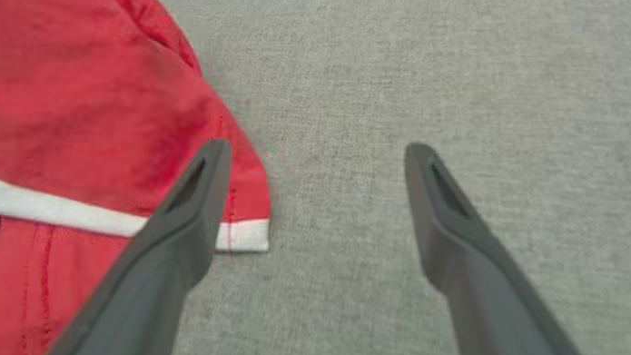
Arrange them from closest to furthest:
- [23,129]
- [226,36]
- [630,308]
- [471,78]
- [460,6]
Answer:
1. [630,308]
2. [23,129]
3. [471,78]
4. [460,6]
5. [226,36]

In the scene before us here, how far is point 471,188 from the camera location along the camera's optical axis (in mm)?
141

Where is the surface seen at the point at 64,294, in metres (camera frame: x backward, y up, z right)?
(-0.136, -0.035, -0.074)

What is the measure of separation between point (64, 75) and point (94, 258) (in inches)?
2.43

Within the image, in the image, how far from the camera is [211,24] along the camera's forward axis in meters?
0.24

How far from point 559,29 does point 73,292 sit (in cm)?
20.4

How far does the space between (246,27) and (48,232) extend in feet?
0.45

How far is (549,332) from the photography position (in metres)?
0.06

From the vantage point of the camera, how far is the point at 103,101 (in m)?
0.15

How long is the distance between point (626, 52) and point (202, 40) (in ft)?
0.63

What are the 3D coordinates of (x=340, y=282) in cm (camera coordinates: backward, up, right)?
(-13.3, -3.0, 0.7)

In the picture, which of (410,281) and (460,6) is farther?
(460,6)

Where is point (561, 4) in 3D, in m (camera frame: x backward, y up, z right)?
(-0.190, 0.078, 0.111)

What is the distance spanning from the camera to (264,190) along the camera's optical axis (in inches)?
5.97

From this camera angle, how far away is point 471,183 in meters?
0.14

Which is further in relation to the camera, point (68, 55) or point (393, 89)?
point (393, 89)

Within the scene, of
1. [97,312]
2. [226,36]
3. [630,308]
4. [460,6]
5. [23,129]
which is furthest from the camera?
[226,36]

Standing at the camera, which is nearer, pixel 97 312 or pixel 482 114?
pixel 97 312

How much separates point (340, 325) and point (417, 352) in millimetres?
21

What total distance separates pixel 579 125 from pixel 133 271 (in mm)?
143

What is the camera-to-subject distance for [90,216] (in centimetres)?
15.0

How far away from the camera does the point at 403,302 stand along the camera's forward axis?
12.6cm

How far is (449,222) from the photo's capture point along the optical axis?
0.08 metres
